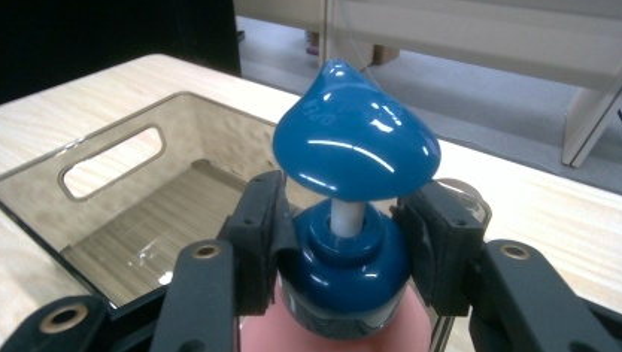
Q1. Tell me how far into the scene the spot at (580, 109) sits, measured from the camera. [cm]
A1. 144 cm

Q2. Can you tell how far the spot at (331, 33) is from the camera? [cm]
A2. 161 cm

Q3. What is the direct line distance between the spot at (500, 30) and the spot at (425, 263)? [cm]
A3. 152 cm

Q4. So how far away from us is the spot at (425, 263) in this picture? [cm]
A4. 8 cm

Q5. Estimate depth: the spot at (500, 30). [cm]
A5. 127 cm

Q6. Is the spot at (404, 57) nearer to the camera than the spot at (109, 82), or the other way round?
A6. the spot at (109, 82)

